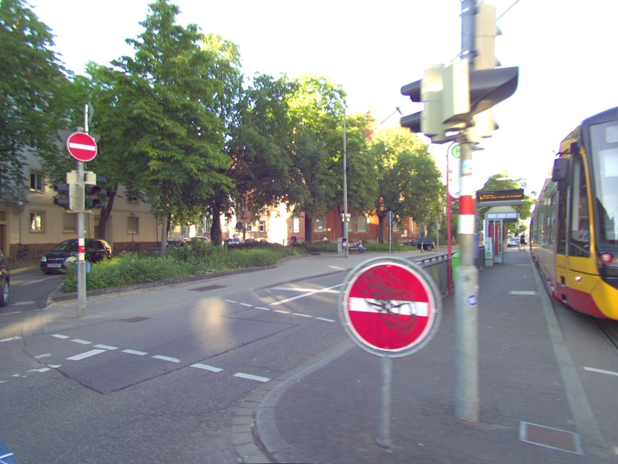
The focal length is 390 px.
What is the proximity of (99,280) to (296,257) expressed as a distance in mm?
11929

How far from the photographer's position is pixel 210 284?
11740 mm

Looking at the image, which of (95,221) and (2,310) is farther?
(95,221)

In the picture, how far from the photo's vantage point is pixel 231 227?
7181 cm

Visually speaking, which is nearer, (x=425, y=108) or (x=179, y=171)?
(x=425, y=108)

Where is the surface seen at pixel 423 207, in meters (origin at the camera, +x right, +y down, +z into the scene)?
(11.18, -2.39, 38.74)

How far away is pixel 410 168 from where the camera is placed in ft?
135

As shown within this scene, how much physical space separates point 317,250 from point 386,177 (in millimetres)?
14304

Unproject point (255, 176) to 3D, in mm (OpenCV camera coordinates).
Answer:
(-3064, -3088, 21849)

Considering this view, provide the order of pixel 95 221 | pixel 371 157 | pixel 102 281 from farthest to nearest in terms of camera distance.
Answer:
1. pixel 95 221
2. pixel 371 157
3. pixel 102 281

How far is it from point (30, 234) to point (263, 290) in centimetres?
2564

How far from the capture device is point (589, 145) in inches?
237

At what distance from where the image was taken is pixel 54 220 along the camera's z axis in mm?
29244

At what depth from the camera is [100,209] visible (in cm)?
2954

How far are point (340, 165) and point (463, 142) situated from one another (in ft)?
74.8

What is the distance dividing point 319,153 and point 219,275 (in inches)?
513

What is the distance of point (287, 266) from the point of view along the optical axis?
16.6 metres

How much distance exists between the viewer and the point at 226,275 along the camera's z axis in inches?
536

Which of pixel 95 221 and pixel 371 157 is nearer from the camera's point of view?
pixel 371 157

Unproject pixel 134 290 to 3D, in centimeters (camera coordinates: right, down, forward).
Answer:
(-486, 158, 1043)

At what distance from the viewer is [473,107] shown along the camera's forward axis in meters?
2.62

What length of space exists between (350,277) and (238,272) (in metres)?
4.19

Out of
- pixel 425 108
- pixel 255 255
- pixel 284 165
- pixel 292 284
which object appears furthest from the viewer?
pixel 284 165
